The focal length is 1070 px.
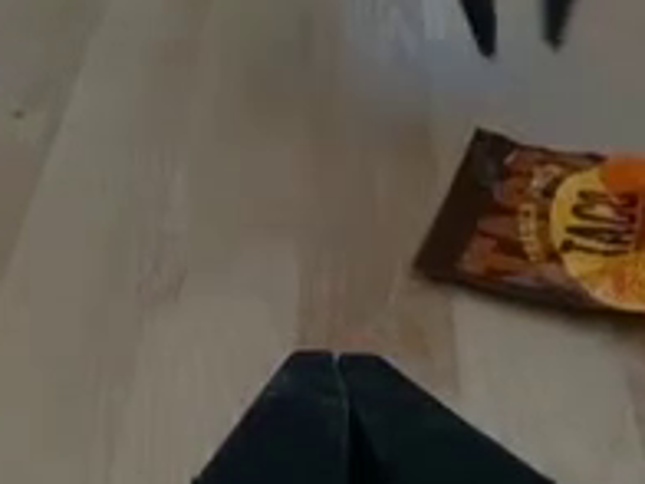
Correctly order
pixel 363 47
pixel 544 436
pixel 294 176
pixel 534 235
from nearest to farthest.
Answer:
1. pixel 544 436
2. pixel 534 235
3. pixel 294 176
4. pixel 363 47

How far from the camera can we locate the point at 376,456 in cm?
8.3

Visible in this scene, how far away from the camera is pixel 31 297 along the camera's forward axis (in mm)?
295

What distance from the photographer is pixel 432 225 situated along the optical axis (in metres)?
0.326

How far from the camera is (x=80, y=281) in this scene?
0.992 ft

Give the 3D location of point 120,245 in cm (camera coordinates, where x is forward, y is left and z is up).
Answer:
(31.5, 6.1, -0.1)

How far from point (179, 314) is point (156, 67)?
0.433 ft

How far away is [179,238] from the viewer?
1.045 feet

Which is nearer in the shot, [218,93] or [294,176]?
[294,176]

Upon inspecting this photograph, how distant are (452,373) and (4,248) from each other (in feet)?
0.444

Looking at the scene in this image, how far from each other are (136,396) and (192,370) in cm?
1.6

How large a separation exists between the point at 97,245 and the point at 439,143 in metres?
0.122

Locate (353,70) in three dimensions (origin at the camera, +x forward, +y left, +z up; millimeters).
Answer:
(397, -11, 64)

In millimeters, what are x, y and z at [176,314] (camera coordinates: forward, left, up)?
(293, 41, -20)

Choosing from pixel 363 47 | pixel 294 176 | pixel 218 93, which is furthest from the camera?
pixel 363 47

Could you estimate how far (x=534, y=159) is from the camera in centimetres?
35.1

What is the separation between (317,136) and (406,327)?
9.3 cm

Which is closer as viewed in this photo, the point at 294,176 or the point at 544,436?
the point at 544,436

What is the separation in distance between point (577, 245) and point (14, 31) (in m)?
0.233

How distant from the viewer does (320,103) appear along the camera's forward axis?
37.8 centimetres

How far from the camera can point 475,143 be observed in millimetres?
359

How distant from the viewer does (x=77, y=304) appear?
0.295m

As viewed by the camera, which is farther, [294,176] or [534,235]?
[294,176]
